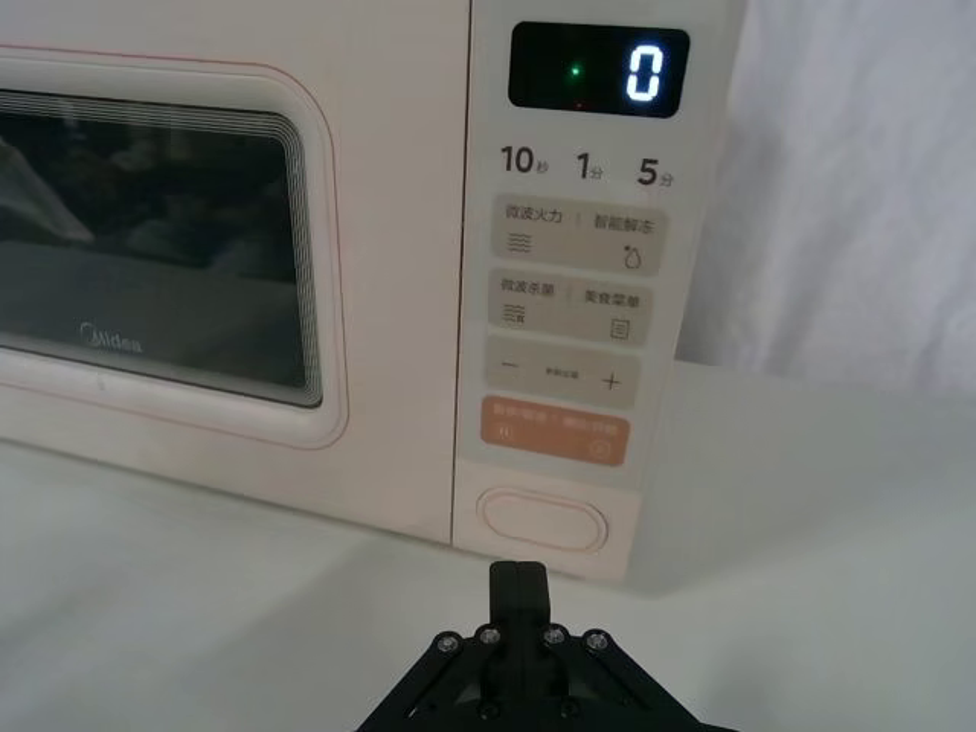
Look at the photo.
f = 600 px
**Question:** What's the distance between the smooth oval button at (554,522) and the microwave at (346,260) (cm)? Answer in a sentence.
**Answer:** Taking depth into account, the smooth oval button at (554,522) and the microwave at (346,260) are 13.8 cm apart.

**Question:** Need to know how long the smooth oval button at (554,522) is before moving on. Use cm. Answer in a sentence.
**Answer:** Taking its longest dimension, the smooth oval button at (554,522) measures about 5.6 cm.

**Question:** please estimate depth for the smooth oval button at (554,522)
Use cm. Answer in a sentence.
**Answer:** The smooth oval button at (554,522) lies at roughly 25.8 cm from the camera.

